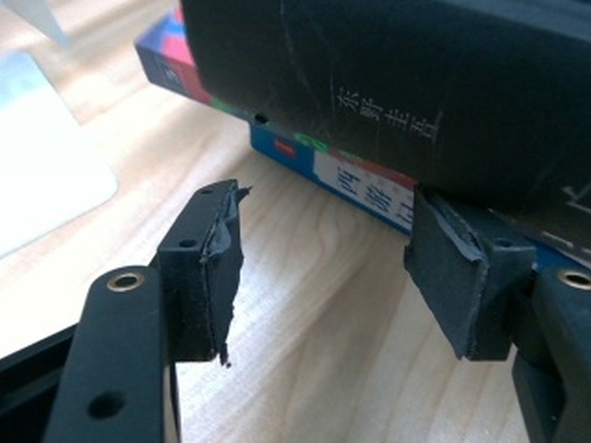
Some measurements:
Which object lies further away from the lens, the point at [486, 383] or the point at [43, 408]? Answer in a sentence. The point at [486, 383], it's more distant.
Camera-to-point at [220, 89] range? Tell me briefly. 0.112 m.
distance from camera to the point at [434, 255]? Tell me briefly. Looks like 0.087 m.
